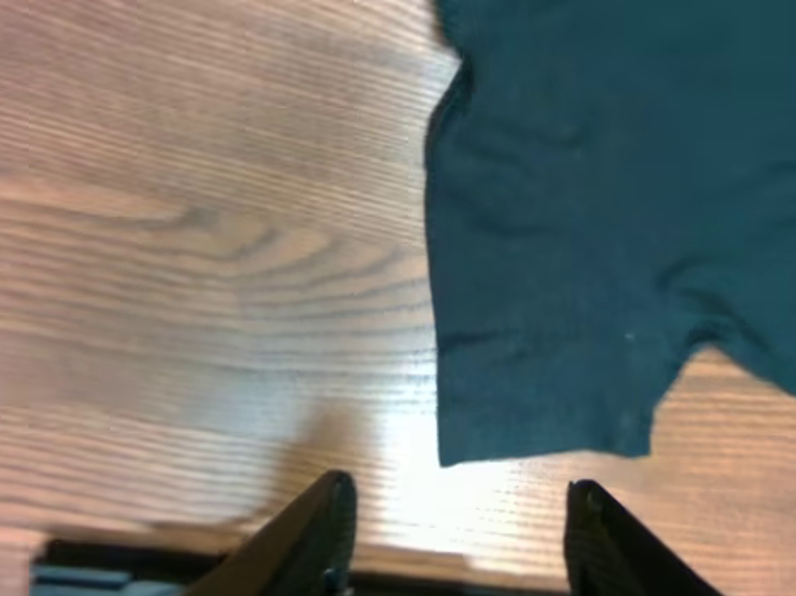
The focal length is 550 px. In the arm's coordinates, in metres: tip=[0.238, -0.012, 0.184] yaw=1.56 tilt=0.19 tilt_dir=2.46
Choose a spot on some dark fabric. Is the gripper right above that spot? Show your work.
Dark fabric: pixel (717, 161)
Going straight down, the gripper lands at: (416, 256)
Gap right in the image ~ 0.155 m
Gap up in the image ~ 0.049 m
Image right, in the arm's axes = (cos(yaw), sin(yaw)) = (cos(1.56), sin(1.56)) = (0.011, 1.000)
Image up, in the arm's axes = (-sin(yaw), cos(yaw)) = (-1.000, 0.011)
Move = gap right * image right + gap up * image up = 0.155 * (0.011, 1.000) + 0.049 * (-1.000, 0.011) = (-0.047, 0.156) m
New position = tip + move = (0.238, -0.012) + (-0.047, 0.156) = (0.191, 0.144) m
Distance to move = sqrt((-0.047)**2 + 0.156**2) = 0.163 m
Lined up (within 0.02 m)? 0.163 >= 0.02, so no
